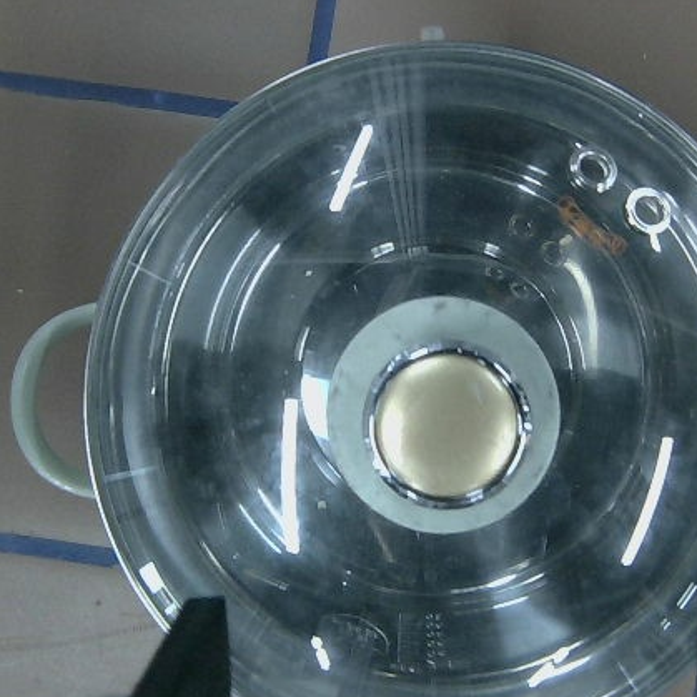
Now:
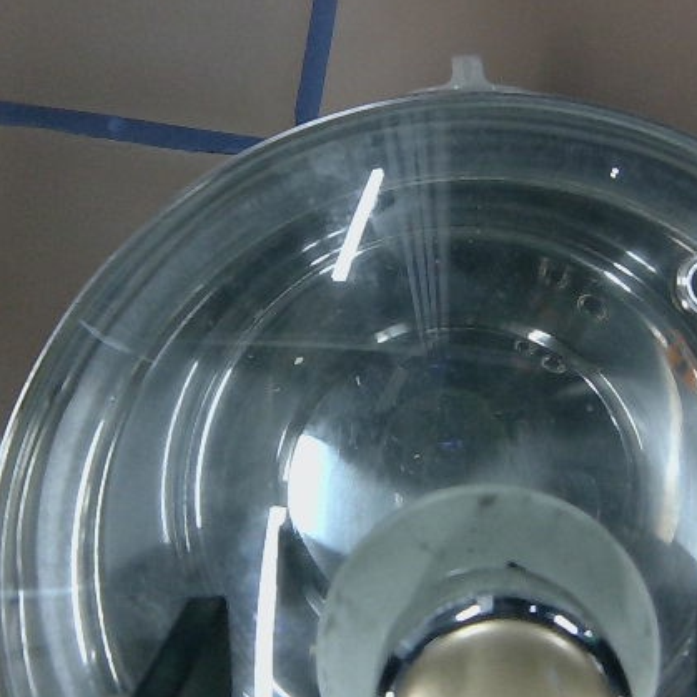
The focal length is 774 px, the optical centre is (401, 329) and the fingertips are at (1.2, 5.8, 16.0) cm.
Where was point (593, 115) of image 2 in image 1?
[517, 57]
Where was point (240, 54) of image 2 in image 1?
[259, 38]
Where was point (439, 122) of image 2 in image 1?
[409, 64]
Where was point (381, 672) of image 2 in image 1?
[368, 406]
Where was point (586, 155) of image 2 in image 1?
[514, 87]
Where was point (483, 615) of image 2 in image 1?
[435, 352]
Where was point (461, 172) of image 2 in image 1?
[422, 98]
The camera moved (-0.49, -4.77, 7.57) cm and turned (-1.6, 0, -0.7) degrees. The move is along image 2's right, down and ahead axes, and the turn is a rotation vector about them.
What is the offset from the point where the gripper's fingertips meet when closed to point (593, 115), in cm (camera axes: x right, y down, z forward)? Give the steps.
In image 1: (517, 57)
Lens distortion: small
Without the rotation = (517, 57) rotated by (1.6, 0, 0.7) degrees = (522, 34)
Disparity in y = 34 − 115 = -81 px
Pixels from centre = 34 − 329 = -295 px
Depth = (focal length × move down − pixels from centre × move ahead) ÷ disparity = (774 × (-4.77) − (-295) × 7.57) ÷ (-81) = (-3691.98 − (-2233.15)) ÷ (-81) = -1458.83 ÷ (-81) = 18.0 cm
Right of the camera = (x − centre x) × depth ÷ focal length = (593 − 401) × 18.0 ÷ 774 = 4.5 cm
Down from the camera = (y − centre y) × depth ÷ focal length = (115 − 329) × 18.0 ÷ 774 = -5.0 cm
From the fingertips = (right, down, depth) − fingertips = (4.5, -5.0, 18.0) − (1.2, 5.8, 16.0) = (3.3, -10.8, 2.0) cm
Would the fingertips close on that exact spot? no
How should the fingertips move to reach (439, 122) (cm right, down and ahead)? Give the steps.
In image 1: (409, 64)
Lens distortion: small
Without the rotation = (409, 64) rotated by (1.6, 0, 0.7) degrees = (412, 40)
Disparity in y = 40 − 122 = -82 px
Pixels from centre = 40 − 329 = -289 px
Depth = (focal length × move down − pixels from centre × move ahead) ÷ disparity = (774 × (-4.77) − (-289) × 7.57) ÷ (-82) = (-3691.98 − (-2187.73)) ÷ (-82) = -1504.25 ÷ (-82) = 18.3 cm
Right of the camera = (x − centre x) × depth ÷ focal length = (439 − 401) × 18.3 ÷ 774 = 0.9 cm
Down from the camera = (y − centre y) × depth ÷ focal length = (122 − 329) × 18.3 ÷ 774 = -4.9 cm
From the fingertips = (right, down, depth) − fingertips = (0.9, -4.9, 18.3) − (1.2, 5.8, 16.0) = (-0.3, -10.7, 2.3) cm
Would the fingertips close on that exact spot? no
